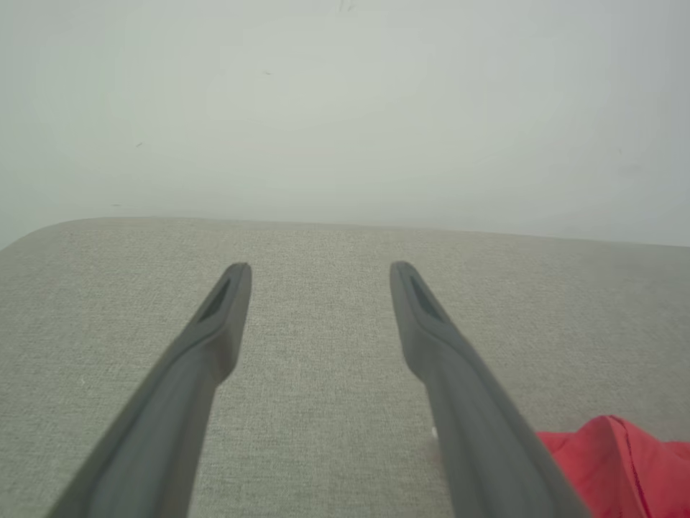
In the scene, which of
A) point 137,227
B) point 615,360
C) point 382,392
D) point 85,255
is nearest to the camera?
point 382,392

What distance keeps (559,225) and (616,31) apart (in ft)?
1.060

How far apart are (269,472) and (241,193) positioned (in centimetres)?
48.9

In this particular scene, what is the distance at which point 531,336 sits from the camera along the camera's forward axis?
1.004ft

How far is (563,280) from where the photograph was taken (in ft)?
1.274

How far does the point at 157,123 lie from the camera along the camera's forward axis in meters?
0.534

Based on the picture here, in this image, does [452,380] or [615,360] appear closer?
[452,380]

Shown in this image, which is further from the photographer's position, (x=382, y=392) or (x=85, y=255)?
(x=85, y=255)

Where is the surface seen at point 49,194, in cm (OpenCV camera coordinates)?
(-52.2, -11.4, 59.0)

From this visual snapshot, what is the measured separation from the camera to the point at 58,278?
0.326 meters

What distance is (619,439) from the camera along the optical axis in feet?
0.556

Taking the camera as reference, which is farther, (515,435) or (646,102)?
(646,102)

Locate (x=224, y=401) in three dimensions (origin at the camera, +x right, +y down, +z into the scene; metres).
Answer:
(-0.079, 0.093, 0.232)

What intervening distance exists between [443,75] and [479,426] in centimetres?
56.2

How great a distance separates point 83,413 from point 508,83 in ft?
2.085

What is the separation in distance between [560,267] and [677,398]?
0.174 meters

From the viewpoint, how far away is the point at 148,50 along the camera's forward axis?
1.566 ft

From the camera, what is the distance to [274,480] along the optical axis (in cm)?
19.7

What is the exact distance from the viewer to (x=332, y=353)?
273 millimetres

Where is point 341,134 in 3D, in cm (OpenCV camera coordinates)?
(-0.7, -20.1, 55.9)

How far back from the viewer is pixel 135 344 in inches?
10.36

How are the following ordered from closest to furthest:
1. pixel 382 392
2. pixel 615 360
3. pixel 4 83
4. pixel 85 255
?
pixel 382 392 < pixel 615 360 < pixel 85 255 < pixel 4 83

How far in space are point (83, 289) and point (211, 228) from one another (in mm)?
156
